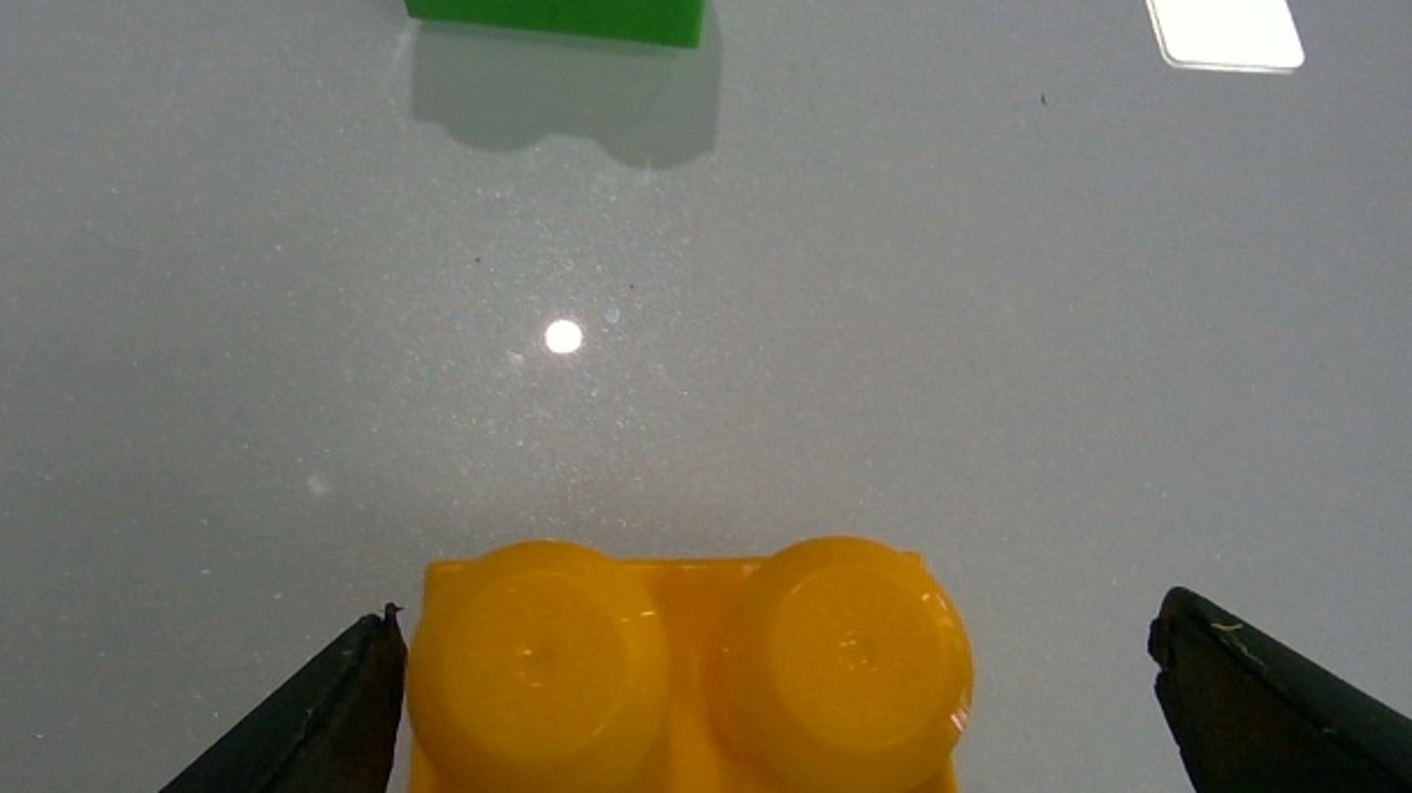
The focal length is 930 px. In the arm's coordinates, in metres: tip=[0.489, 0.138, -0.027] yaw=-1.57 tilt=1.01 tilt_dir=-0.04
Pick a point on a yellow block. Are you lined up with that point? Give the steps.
Yellow block: pixel (682, 682)
Where the gripper would land, going straight down: (751, 600)
Offset right in the picture ~ -0.008 m
Offset up in the picture ~ -0.009 m
Picture right, in the arm's axes = (cos(yaw), sin(yaw)) = (cos(-1.57), sin(-1.57)) = (0.001, -1.000)
Picture up, in the arm's axes = (-sin(yaw), cos(yaw)) = (1.000, 0.001)
Move = offset right * picture right + offset up * picture up = -0.008 * (0.001, -1.000) + (-0.009) * (1.000, 0.001) = (-0.009, 0.008) m
Goal = tip + move = (0.489, 0.138) + (-0.009, 0.008) = (0.480, 0.146) m
Length of the move = sqrt((-0.009)**2 + 0.008**2) = 0.012 m
Lined up (within 0.02 m)? 0.012 < 0.02, so yes
